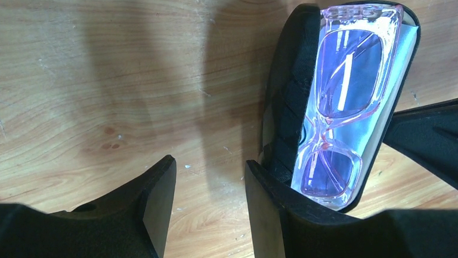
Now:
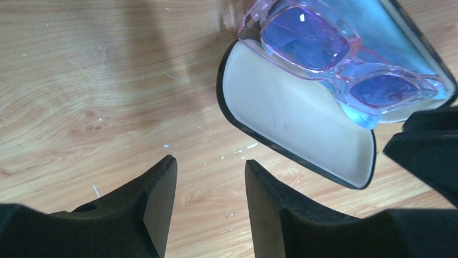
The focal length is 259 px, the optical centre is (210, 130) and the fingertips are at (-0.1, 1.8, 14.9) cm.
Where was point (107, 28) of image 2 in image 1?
[144, 36]
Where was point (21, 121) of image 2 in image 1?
[25, 137]
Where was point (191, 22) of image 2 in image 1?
[233, 37]
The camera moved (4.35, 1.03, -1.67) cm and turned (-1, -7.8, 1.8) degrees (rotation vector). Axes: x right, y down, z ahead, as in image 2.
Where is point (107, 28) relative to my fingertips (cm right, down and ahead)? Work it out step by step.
Same point in image 1: (144, 36)
Lens distortion: small
With the camera's turn undone = (144, 36) rotated by (1, 7.8, -1.8) degrees = (177, 35)
Shift in x = 177 - 107 = 70 px
Pixels from centre = 177 - 210 = -33 px
Depth = (focal length × move right - pixels from centre × move ahead) / shift = (259 × 4.35 - (-33) × (-1.67)) / 70 = (1126.65 - 55.11) / 70 = 1071.54 / 70 = 15.3 cm
Right of the camera = (x - centre x) × depth / focal length = (107 - 210) × 15.3 / 259 = -6.1 cm
Down from the camera = (y - centre y) × depth / focal length = (28 - 130) × 15.3 / 259 = -6.0 cm
Offset = (right, down, depth) - fingertips = (-6.1, -6.0, 15.3) - (-0.1, 1.8, 14.9) = (-6.0, -7.8, 0.4) cm
Would the fingertips close on that exact spot? no
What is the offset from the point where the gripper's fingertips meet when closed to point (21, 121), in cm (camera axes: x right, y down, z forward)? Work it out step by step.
Same point in image 1: (25, 137)
Lens distortion: small
With the camera's turn undone = (25, 137) rotated by (1, 7.8, -1.8) degrees = (74, 137)
Shift in x = 74 - 21 = 53 px
Pixels from centre = 74 - 210 = -136 px
Depth = (focal length × move right - pixels from centre × move ahead) / shift = (259 × 4.35 - (-136) × (-1.67)) / 53 = (1126.65 - 227.12) / 53 = 899.53 / 53 = 17.0 cm
Right of the camera ≈ -12.6 cm
Down from the camera ≈ -0.6 cm
Offset = (right, down, depth) - fingertips = (-12.6, -0.6, 17.0) - (-0.1, 1.8, 14.9) = (-12.5, -2.4, 2.1) cm
Would the fingertips close on that exact spot? no
